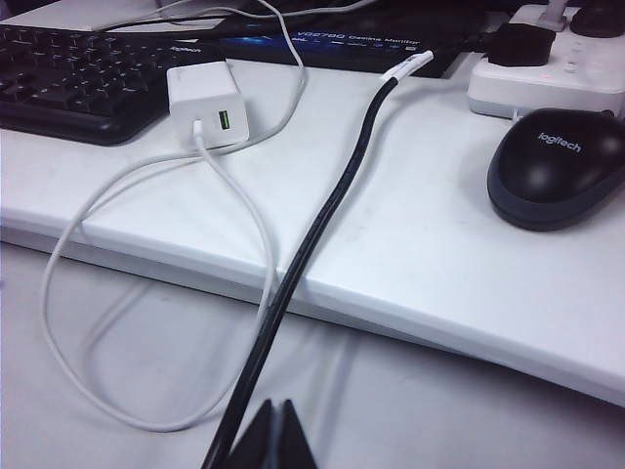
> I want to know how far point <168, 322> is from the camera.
23.6 centimeters
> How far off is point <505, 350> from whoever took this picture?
16.6 centimeters
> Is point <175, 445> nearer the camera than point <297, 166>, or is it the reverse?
point <175, 445>
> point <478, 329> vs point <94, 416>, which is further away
point <94, 416>
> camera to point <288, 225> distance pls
22.2 centimeters
